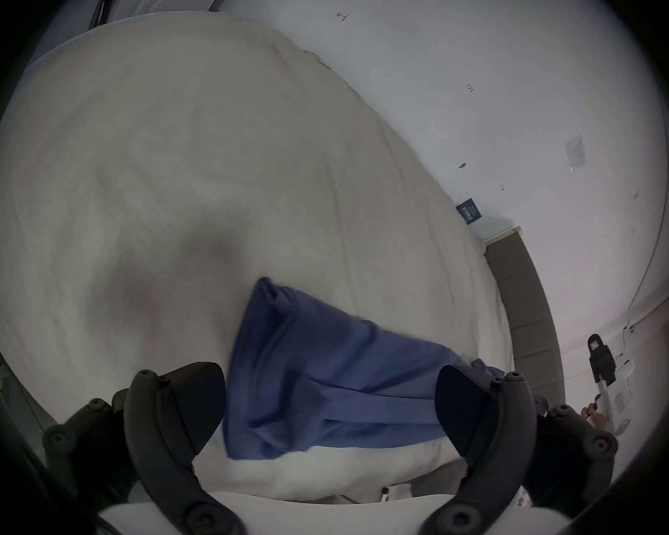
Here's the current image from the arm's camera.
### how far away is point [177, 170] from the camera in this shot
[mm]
137 mm.

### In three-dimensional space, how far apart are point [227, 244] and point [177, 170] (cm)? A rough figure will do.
9 cm.

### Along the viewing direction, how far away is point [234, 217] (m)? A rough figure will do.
0.16 m.

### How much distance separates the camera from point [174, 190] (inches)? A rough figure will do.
5 in.

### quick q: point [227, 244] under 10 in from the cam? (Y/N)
Y.

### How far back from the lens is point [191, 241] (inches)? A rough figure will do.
5 in.

